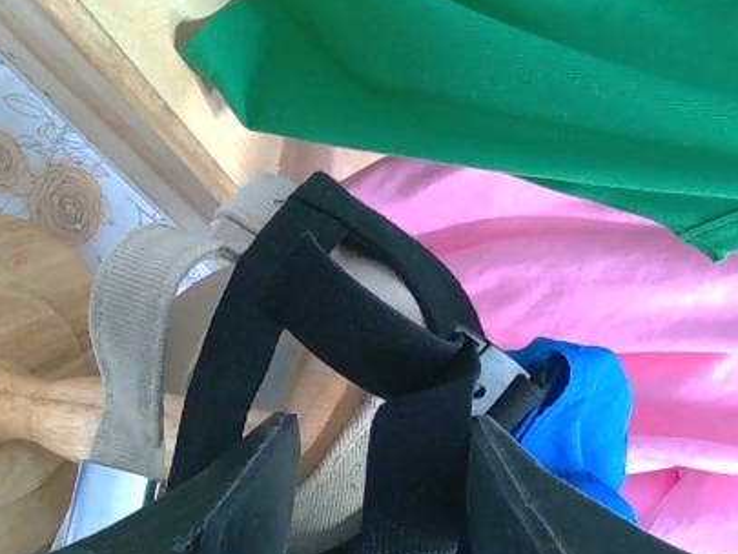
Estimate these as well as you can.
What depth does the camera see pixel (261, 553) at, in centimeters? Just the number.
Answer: 10.5
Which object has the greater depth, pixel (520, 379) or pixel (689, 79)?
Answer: pixel (689, 79)
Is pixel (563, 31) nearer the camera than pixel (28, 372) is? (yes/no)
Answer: no
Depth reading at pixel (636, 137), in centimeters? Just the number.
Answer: 32.8
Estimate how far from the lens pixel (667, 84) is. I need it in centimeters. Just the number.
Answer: 30.8
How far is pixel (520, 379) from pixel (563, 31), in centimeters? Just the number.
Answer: 22.3
